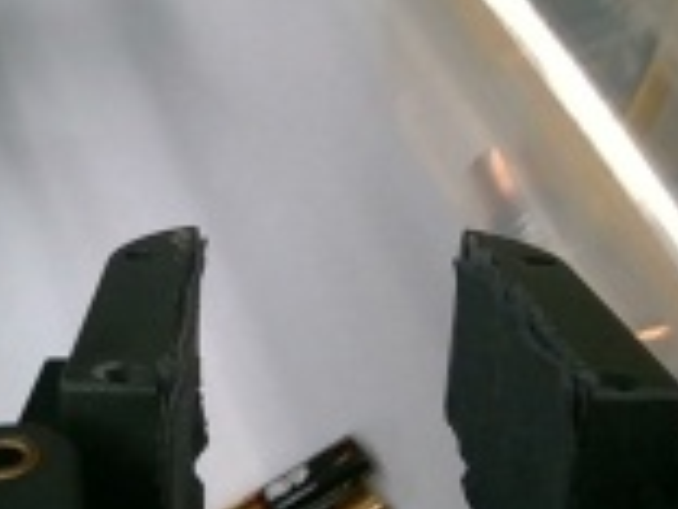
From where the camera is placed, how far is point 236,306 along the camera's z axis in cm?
32.6

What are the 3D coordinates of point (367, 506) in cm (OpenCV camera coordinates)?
(0.7, 7.5, 28.4)

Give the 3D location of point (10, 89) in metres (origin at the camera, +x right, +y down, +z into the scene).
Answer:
(-0.133, -0.067, 0.369)

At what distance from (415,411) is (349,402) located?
2.1 centimetres

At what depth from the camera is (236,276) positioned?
332 mm

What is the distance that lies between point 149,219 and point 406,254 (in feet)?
0.31

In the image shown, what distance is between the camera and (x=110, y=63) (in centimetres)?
37.7

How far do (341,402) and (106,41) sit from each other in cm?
18.2

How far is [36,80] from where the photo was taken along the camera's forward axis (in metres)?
0.37

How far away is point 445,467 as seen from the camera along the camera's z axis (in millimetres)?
301

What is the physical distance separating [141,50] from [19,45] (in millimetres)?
52

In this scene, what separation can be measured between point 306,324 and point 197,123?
0.310 feet

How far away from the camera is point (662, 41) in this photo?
24.7 cm

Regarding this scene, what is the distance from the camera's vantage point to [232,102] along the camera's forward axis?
368 millimetres

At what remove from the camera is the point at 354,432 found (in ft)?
1.00

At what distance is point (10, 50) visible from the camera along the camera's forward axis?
37.8 cm

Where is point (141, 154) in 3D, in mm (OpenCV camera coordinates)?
(-76, -38, 356)
